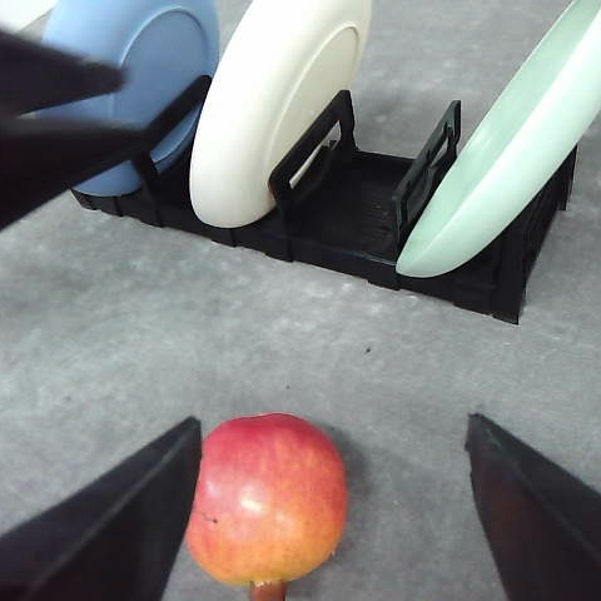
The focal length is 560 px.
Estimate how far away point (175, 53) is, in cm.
42.9
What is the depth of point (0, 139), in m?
0.223
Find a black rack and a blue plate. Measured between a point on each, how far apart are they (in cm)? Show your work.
Black rack: at (348, 218), depth ≈ 42.9 cm
Blue plate: at (164, 40), depth ≈ 41.0 cm
Difference across the image ≈ 18.3 cm
Depth difference = 42.9 − 41.0 = 1.9 cm
Straight-line distance = √(difference across the image² + depth difference²) = √(18.3² + 1.9²) = 18.4 cm
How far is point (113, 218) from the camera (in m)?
0.499
